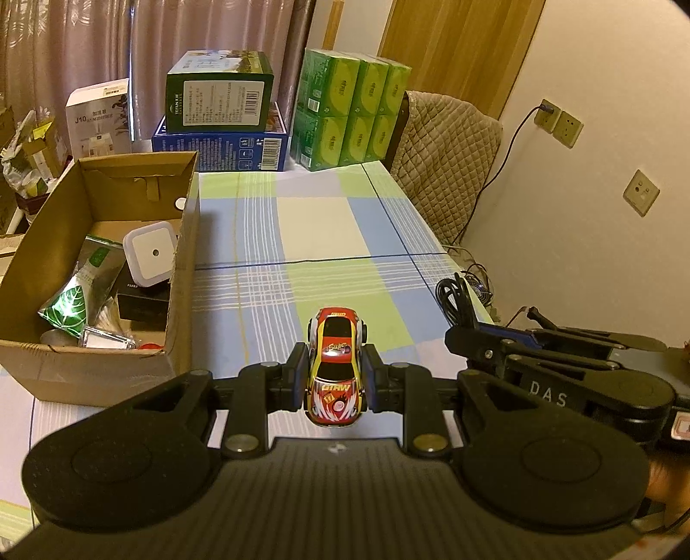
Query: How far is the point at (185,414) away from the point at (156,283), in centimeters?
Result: 29.6 cm
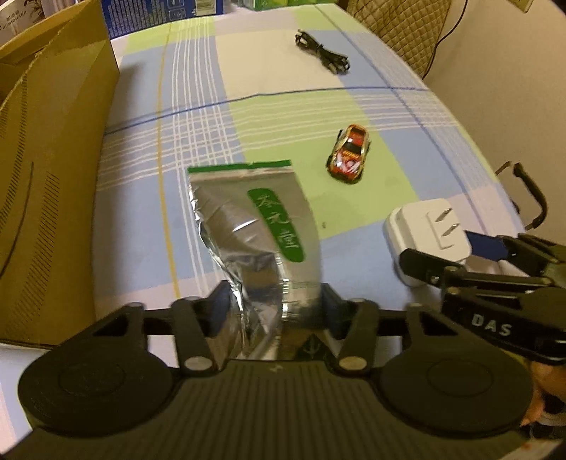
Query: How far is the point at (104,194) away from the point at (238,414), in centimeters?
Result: 22.3 cm
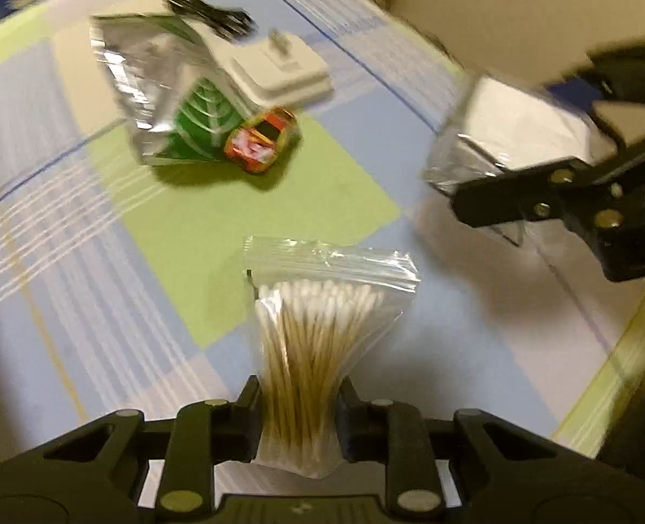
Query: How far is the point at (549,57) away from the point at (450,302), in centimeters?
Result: 72.6 cm
